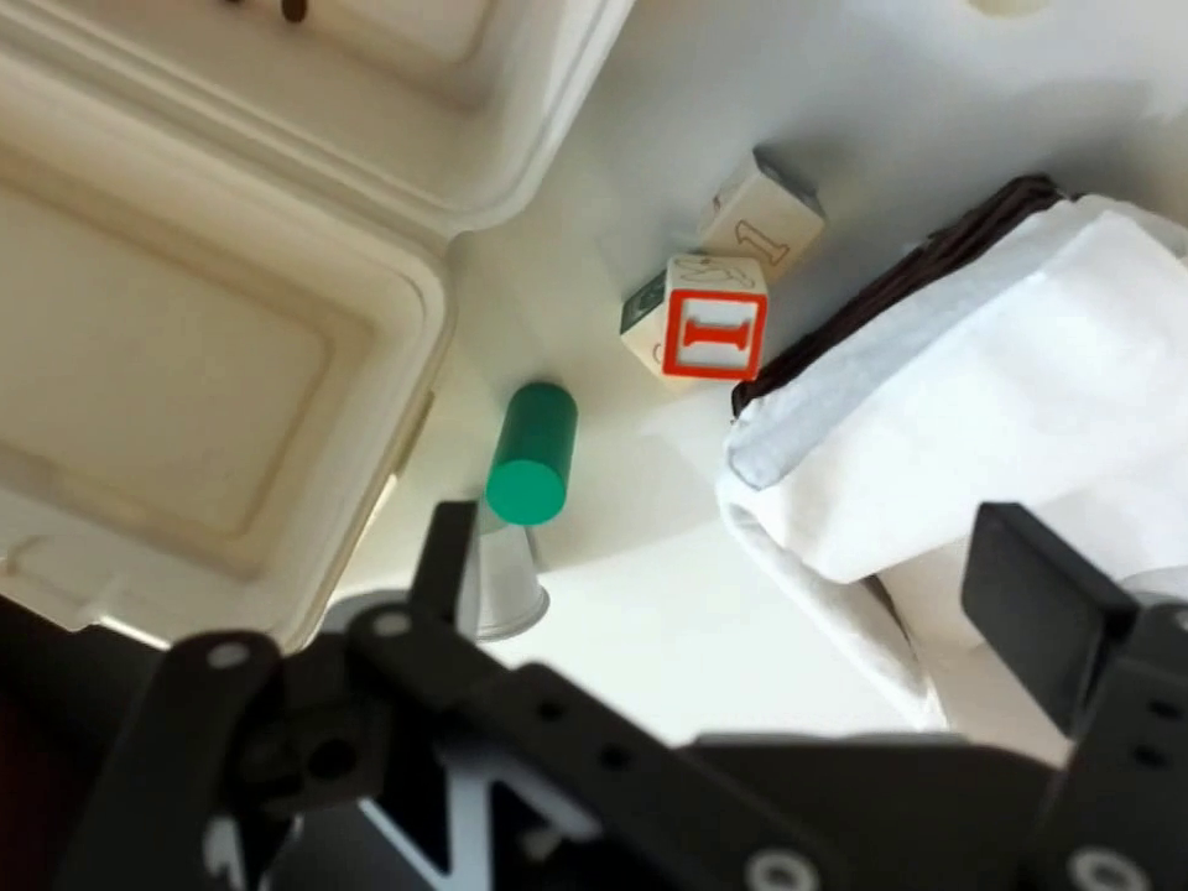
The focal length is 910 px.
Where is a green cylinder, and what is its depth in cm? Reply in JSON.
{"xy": [527, 478], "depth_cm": 31.3}
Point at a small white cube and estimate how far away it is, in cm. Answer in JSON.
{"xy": [765, 224], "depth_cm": 29.0}
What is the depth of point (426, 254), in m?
0.287
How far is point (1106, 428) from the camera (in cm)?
23.1
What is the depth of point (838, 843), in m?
0.082
